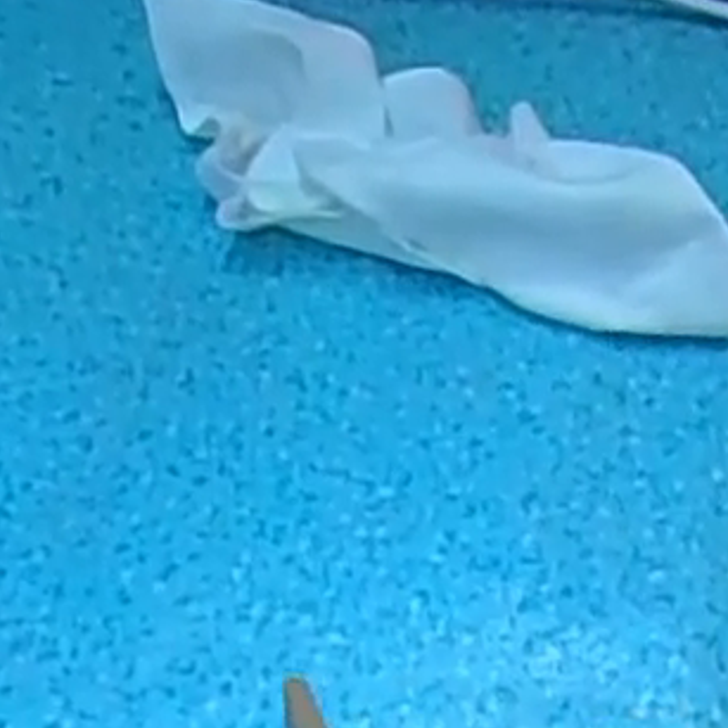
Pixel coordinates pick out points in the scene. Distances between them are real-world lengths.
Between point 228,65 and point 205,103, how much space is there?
0.011 metres

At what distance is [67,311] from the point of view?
318 mm

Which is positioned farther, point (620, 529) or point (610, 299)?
point (610, 299)

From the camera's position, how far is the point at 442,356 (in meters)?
0.303

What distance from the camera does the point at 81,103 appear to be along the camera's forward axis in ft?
1.197

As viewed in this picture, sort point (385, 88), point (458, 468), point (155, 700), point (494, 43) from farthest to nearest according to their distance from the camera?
point (494, 43), point (385, 88), point (458, 468), point (155, 700)

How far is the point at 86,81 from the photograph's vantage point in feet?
1.214

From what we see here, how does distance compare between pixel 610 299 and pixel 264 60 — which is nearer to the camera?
pixel 610 299

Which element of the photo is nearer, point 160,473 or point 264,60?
point 160,473

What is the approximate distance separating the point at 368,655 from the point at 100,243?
11.7 cm

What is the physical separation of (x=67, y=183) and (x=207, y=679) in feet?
0.429

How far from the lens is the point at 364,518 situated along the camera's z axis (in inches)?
10.96

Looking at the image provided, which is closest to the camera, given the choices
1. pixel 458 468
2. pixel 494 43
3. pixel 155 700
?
pixel 155 700

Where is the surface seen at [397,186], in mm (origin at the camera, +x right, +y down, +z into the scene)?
(6, -34, 304)

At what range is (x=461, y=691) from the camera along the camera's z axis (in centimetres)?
25.3

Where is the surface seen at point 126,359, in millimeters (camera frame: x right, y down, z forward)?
(-45, -1, 308)

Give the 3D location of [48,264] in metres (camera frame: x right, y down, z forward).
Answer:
(-0.064, -0.020, 0.329)

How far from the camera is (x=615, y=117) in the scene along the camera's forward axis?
35.1cm

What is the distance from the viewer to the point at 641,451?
284mm

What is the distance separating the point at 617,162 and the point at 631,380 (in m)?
0.042

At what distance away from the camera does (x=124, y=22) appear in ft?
1.251

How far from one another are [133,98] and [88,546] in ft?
0.411
